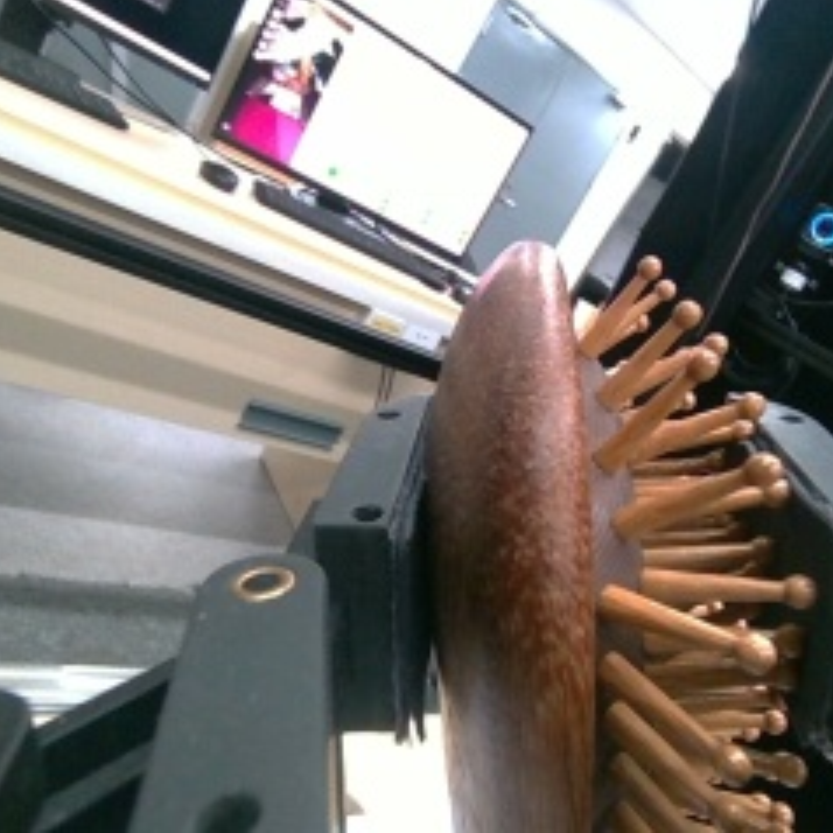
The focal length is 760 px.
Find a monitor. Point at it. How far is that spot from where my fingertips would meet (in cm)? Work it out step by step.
Where the fingertips would meet: at (570, 463), depth ≈ 11.4 cm
Monitor: at (341, 110), depth ≈ 158.9 cm
Ahead = object depth − fingertip depth = 158.9 − 11.4 = 147.5 cm
Right of the fingertips ≈ -35.5 cm
Down from the fingertips ≈ -64.3 cm
Distance = √(ahead² + right² + down²) = √(147.5² + (-35.5)² + (-64.3)²) = 164.8 cm
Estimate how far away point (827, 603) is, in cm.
8.4
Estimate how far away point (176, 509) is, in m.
1.731
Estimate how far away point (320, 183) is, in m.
1.647
